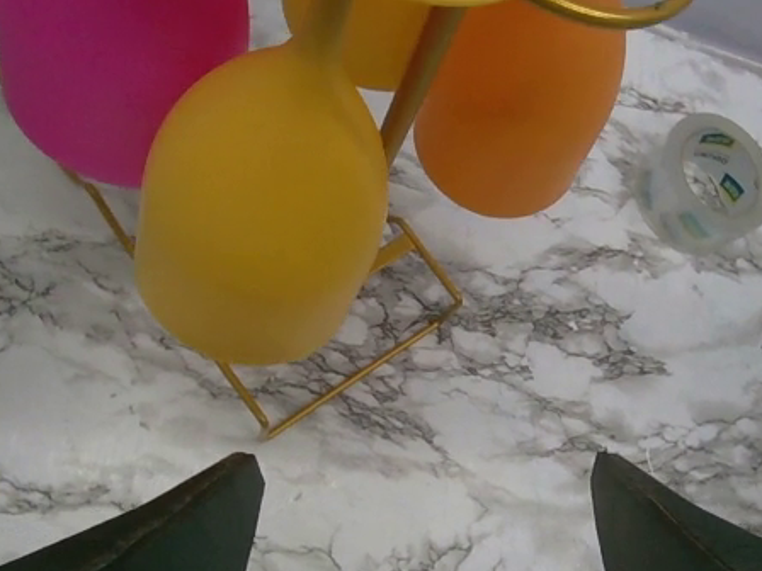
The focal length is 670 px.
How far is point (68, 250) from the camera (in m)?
0.412
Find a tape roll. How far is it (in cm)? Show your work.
Position in the image: (682, 199)
Edges: (659, 235), (752, 141)
Apparent span = √((752 − 659)² + (235 − 141)²) = 132 px
Real span ≈ 11.3 cm
Distance = focal length × real span ÷ apparent span = 670 × 11.3 ÷ 132 = 57.4 cm
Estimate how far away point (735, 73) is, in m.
0.641
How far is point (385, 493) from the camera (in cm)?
44.3
